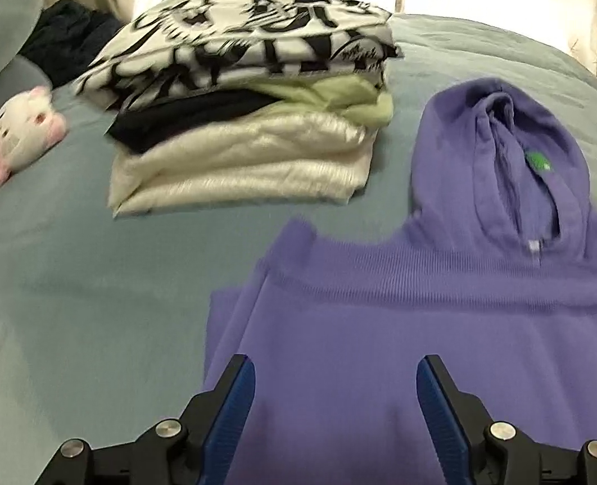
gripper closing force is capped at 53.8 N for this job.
### need distance the spot at pixel (78, 221) to the grey-blue bed cover at (51, 316)
I need it in inches.
Approx. 5.1 inches.

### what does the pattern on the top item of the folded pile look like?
bold black and white print

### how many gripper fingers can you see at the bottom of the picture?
there are two gripper fingers.

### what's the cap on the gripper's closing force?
the closing force is capped at 53.8 N.

### In terms of depth, which comes first from the camera: the purple hoodie at (474, 333) or the grey-blue bed cover at (51, 316)?
The purple hoodie.

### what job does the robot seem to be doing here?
folding clothes on a bed

